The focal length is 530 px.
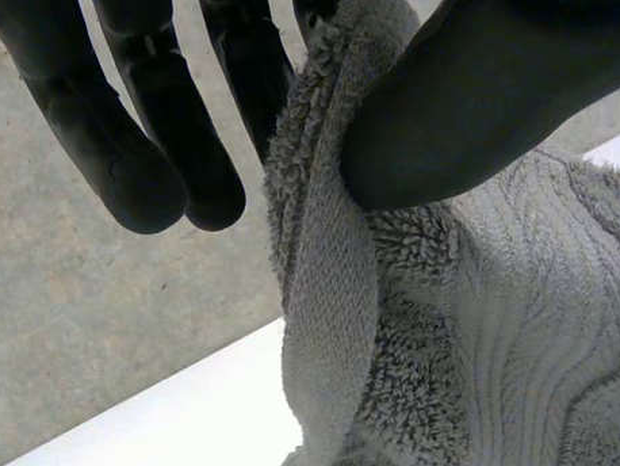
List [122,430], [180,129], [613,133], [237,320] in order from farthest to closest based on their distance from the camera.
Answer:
1. [613,133]
2. [237,320]
3. [122,430]
4. [180,129]

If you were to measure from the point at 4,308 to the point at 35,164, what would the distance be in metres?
0.16

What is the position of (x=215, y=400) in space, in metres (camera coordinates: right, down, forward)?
(-0.091, 0.162, 0.513)

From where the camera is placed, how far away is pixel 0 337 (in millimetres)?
571

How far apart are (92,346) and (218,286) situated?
158 mm

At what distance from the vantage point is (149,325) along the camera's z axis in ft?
2.04

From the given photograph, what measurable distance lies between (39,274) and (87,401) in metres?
0.16

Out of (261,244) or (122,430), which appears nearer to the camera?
(122,430)

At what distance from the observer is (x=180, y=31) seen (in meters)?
0.61

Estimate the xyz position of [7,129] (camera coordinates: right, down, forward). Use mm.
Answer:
(-325, -111, 562)

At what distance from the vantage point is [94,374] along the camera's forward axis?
605 millimetres

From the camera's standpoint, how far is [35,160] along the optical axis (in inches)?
22.54

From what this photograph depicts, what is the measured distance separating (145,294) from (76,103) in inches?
20.76

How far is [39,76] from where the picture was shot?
0.12 m

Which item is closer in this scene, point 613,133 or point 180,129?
point 180,129

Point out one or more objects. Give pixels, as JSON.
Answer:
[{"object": "towel", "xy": [475, 310]}]

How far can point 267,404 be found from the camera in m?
0.46

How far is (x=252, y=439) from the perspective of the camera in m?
0.41
